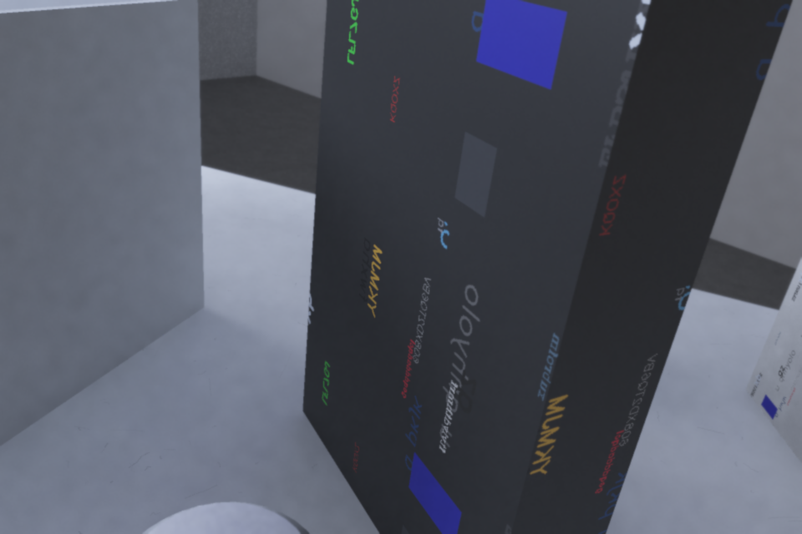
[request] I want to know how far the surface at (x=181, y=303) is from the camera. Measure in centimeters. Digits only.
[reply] 48.6
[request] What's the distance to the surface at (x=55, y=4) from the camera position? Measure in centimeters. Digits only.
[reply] 45.2
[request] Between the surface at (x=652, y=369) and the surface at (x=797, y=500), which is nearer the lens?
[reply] surface at (x=652, y=369)
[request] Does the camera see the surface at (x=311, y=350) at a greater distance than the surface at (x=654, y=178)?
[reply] yep
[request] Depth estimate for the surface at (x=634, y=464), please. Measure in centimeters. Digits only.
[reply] 41.1
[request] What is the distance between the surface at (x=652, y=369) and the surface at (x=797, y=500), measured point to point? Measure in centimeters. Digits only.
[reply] 24.0
